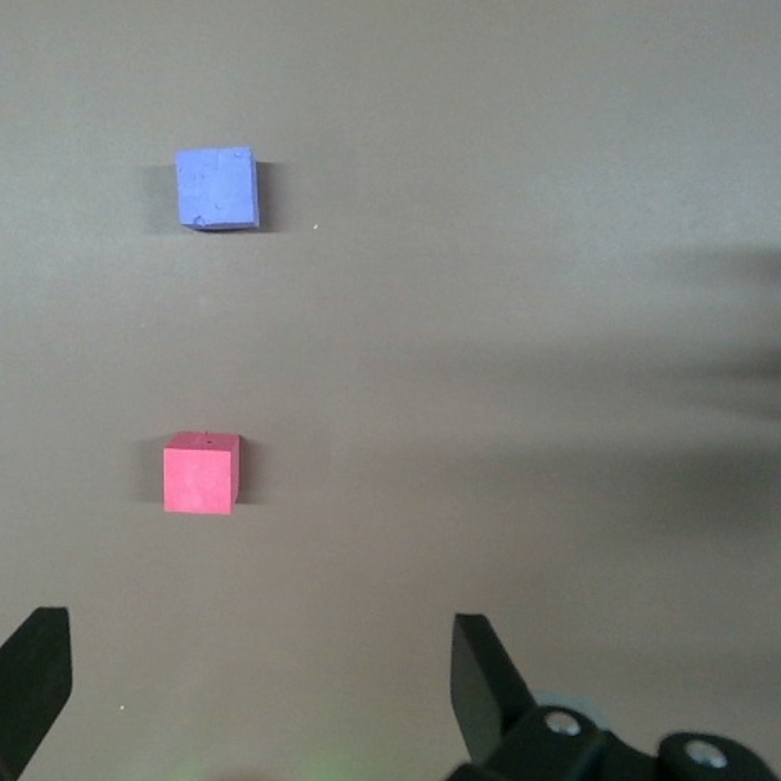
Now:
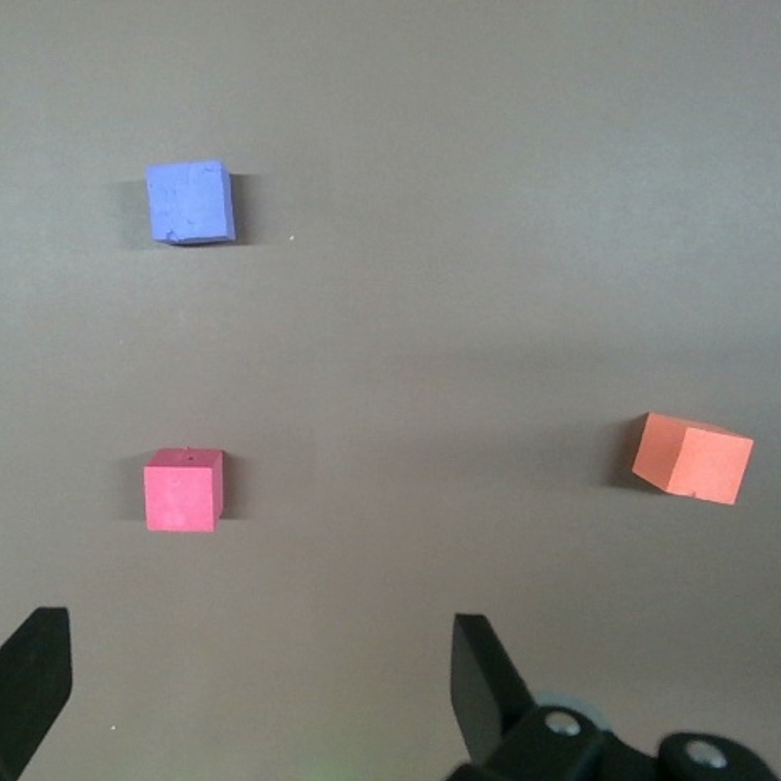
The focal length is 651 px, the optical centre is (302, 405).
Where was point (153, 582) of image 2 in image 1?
[166, 564]
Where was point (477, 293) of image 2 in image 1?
[496, 287]
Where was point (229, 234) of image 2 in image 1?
[255, 221]
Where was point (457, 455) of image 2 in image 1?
[471, 447]
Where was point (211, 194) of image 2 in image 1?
[239, 180]
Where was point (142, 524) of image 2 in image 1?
[159, 505]
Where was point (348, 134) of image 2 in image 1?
[374, 126]
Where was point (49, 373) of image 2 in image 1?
[70, 354]
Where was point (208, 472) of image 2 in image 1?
[227, 455]
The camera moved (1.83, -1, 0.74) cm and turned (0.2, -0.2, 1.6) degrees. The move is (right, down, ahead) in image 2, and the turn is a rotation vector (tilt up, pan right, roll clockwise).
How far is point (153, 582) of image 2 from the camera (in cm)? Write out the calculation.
In image 1: (166, 564)
Lens distortion: small
With the camera's turn undone = (166, 564) rotated by (-0.2, 0.2, -1.6) degrees = (173, 570)
Disparity in x = 173 − 153 = 20 px
Pixels from centre = 173 − 302 = -129 px
Depth = (focal length × move right − pixels from centre × move ahead) ÷ disparity = (651 × 1.83 − (-129) × 0.74) ÷ 20 = (1191.33 − (-95.46)) ÷ 20 = 1286.79 ÷ 20 = 64.3 cm
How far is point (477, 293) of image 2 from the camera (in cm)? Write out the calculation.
In image 1: (496, 287)
Lens distortion: small
With the camera's turn undone = (496, 287) rotated by (-0.2, 0.2, -1.6) degrees = (495, 284)
Disparity in x = 495 − 477 = 18 px
Pixels from centre = 495 − 302 = 193 px
Depth = (focal length × move right − pixels from centre × move ahead) ÷ disparity = (651 × 1.83 − 193 × 0.74) ÷ 18 = (1191.33 − 142.82) ÷ 18 = 1048.51 ÷ 18 = 58.3 cm
